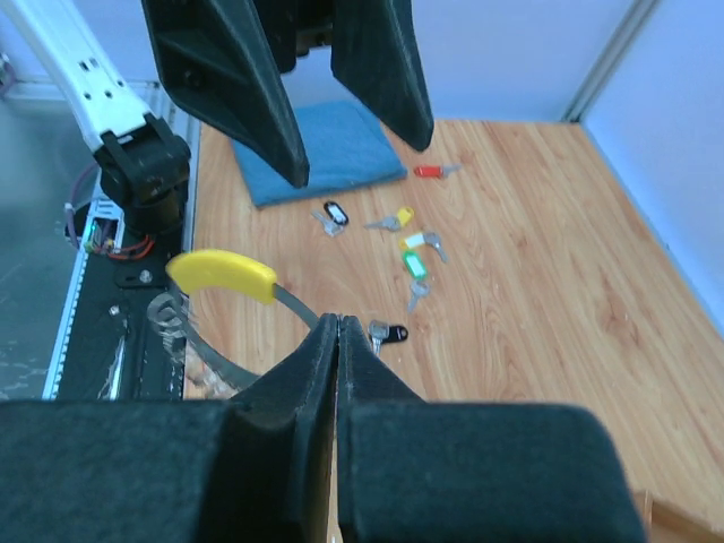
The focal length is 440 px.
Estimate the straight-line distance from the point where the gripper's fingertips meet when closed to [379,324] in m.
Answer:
0.39

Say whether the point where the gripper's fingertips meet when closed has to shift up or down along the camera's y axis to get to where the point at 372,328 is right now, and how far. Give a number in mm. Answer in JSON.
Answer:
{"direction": "down", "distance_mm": 52}

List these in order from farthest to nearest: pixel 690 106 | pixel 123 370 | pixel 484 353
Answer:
1. pixel 690 106
2. pixel 484 353
3. pixel 123 370

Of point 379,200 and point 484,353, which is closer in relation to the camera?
point 484,353

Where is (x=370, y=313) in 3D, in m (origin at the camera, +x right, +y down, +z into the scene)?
(0.014, 0.055, 0.541)

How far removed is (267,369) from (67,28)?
0.38m

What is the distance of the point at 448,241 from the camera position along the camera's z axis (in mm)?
631

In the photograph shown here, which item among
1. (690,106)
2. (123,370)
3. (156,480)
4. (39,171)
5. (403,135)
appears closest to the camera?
(156,480)

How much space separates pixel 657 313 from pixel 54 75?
2.549ft

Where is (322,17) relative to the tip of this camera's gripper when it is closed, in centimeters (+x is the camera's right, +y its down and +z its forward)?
(-1.0, -13.3, 4.8)

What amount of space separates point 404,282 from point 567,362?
0.741 ft

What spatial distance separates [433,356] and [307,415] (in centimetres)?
47.0

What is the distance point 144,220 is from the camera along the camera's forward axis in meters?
0.51

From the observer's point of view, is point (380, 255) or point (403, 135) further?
point (380, 255)

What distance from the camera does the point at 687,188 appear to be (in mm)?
677

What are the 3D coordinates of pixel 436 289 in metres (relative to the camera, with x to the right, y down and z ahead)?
(0.102, 0.027, 0.579)

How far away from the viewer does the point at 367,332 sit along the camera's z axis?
0.53 meters

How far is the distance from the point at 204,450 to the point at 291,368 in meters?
0.07

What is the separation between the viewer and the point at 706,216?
651 millimetres

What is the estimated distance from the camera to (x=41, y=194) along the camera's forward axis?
56.6cm

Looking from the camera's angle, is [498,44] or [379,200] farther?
[498,44]

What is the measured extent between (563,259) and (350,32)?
1.845 feet

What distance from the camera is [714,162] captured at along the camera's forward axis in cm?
63.8

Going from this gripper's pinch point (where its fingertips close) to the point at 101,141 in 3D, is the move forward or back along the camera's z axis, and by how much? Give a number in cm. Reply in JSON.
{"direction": "forward", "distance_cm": 27.4}

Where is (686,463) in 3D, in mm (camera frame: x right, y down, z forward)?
(370, 220, 493)

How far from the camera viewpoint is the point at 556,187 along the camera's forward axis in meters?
0.74

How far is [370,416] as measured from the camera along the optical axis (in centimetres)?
3.3
